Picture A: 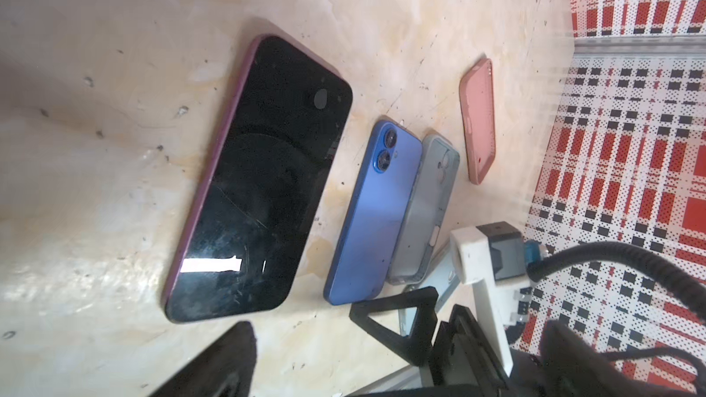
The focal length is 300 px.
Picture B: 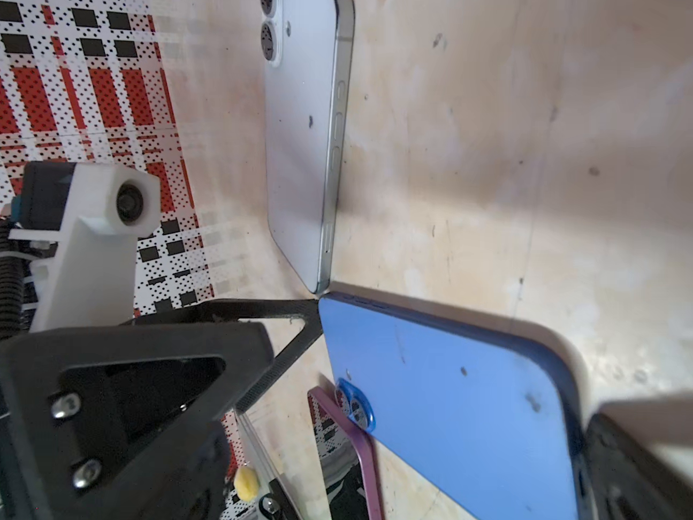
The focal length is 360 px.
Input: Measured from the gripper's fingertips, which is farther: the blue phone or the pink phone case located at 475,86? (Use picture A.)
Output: pink phone case
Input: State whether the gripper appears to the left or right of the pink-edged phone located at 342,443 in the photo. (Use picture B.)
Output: right
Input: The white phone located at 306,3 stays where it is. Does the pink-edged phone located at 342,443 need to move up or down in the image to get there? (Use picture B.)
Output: up
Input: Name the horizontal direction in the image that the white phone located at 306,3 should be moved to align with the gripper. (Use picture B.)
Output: right
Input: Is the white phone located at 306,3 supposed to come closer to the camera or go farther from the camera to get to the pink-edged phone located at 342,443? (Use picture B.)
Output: farther
